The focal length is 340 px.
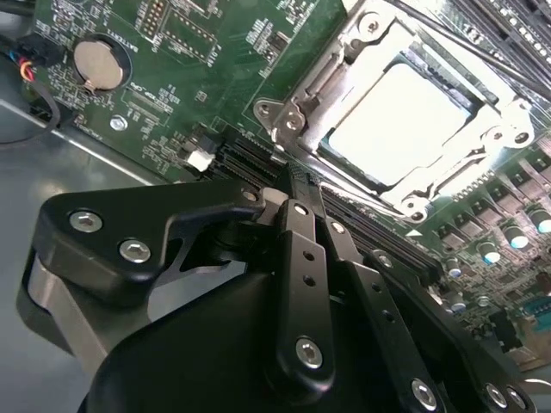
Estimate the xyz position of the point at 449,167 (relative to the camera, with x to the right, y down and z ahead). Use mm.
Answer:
(78, -17, 150)

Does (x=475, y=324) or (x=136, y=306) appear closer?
(x=136, y=306)

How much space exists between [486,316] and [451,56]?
0.569 feet

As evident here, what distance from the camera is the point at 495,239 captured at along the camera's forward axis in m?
0.178

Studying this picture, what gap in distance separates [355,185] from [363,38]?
0.218 ft

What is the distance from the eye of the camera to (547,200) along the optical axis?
0.160 metres

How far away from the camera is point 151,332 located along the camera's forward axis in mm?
60

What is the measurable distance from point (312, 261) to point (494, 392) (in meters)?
0.052

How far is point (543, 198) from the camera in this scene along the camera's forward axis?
16.0cm

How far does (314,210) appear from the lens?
0.425ft

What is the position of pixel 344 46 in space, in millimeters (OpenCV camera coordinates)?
(26, -58, 124)

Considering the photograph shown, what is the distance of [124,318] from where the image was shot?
6.7 centimetres

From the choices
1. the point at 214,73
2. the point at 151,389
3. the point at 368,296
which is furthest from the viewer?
the point at 214,73

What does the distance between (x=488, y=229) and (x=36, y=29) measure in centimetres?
22.7

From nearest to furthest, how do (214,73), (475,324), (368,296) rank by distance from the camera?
(368,296), (214,73), (475,324)

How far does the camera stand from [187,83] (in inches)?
5.69

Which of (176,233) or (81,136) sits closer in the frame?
(176,233)

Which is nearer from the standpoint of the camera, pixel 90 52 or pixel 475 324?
pixel 90 52

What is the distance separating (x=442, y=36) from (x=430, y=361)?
0.357 ft

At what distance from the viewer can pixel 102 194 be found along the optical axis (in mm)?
79

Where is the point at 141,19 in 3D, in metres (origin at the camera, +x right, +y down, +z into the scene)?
(-0.051, -0.072, 0.131)

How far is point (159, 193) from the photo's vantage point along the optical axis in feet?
0.295
